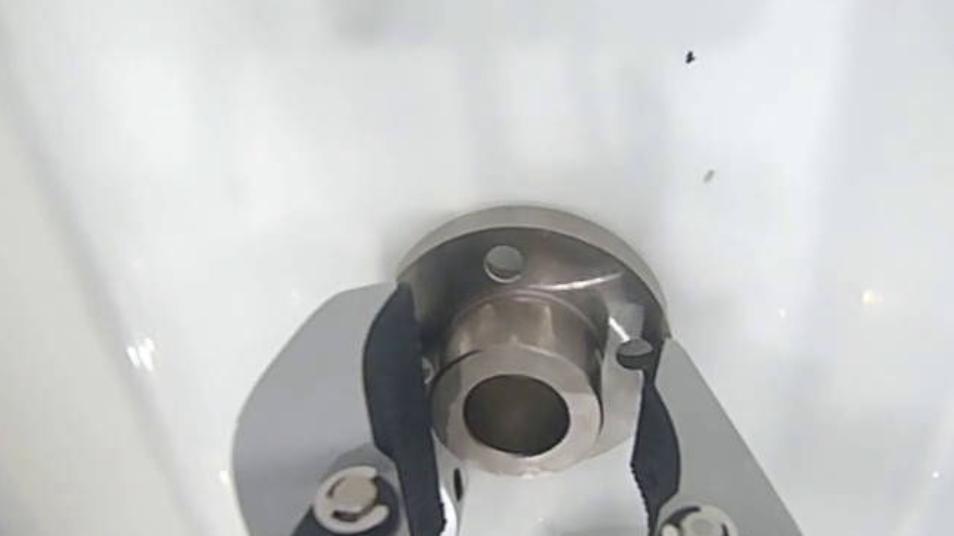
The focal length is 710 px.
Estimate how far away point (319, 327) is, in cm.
11.3
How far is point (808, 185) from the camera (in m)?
0.12
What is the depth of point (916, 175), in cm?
11.6
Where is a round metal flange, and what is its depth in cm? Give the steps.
Location: (529, 301)
Edge pixels: (510, 207), (573, 463)
Span in the image = √((573 - 510)² + (463 - 207)²) = 264 px
Physical span ≈ 4.6 cm
Depth = focal length × physical span / span in the image = 710 × 4.6 / 264 = 12.4 cm
